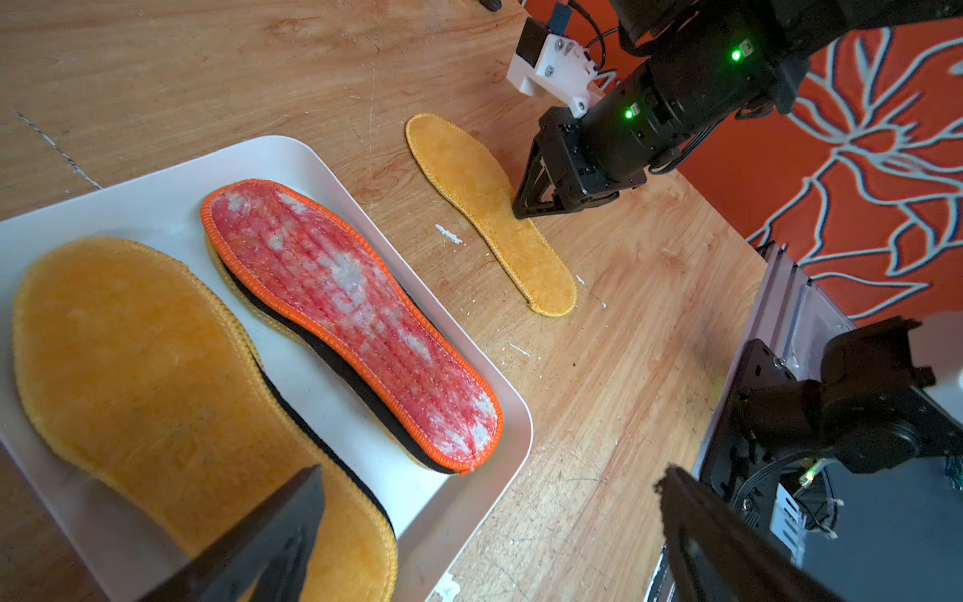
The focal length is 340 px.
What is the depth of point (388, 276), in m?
0.232
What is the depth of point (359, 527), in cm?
16.9
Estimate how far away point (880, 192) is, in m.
0.420
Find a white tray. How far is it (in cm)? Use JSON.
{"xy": [436, 506], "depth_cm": 21.4}
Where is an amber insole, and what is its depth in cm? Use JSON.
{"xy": [148, 400], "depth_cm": 15.8}
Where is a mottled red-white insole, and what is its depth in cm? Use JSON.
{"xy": [299, 258], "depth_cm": 21.8}
